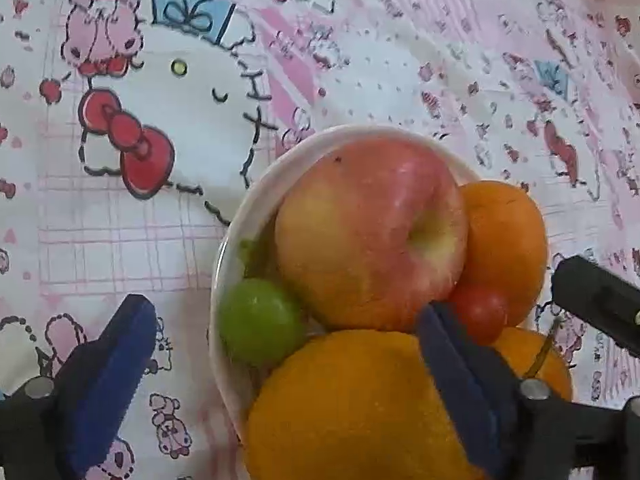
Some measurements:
In top-left-origin pixel coordinates, is the y of the red apple minus the y of the green fruit @ (262,324) positive or negative?
negative
Suppose something hits the green fruit @ (262,324) on the side next to the red apple. Does the green fruit @ (262,324) move left or right in the image?
left
If the green fruit @ (262,324) is tapped gently on its right side as the camera sees it, so it shifts a bit, are the red apple and the green fruit @ (262,324) further apart or closer together afterwards?
further apart
